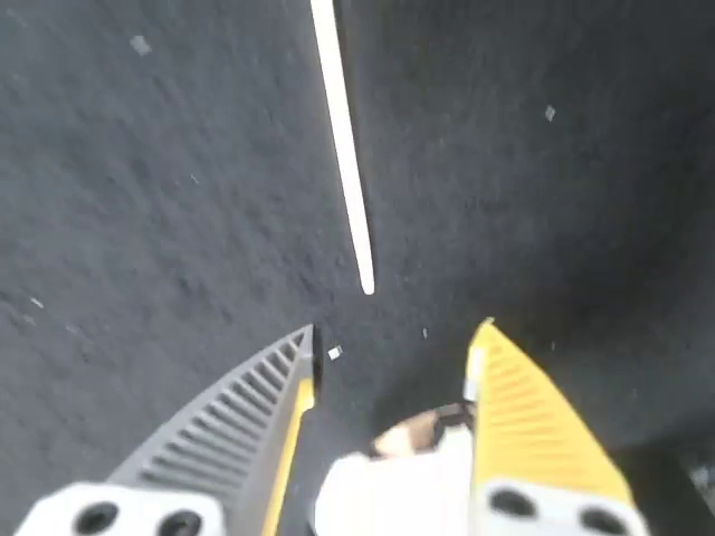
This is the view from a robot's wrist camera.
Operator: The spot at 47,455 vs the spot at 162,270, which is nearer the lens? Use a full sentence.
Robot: Looking at the spot at 47,455 and the spot at 162,270, what sits nearer the lens is the spot at 162,270.
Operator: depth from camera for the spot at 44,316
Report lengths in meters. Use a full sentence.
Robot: The camera depth at the spot at 44,316 is 0.215 m.
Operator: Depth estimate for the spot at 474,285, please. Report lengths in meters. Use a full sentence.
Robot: From the viewpoint of this photo, the spot at 474,285 is 0.214 m away.
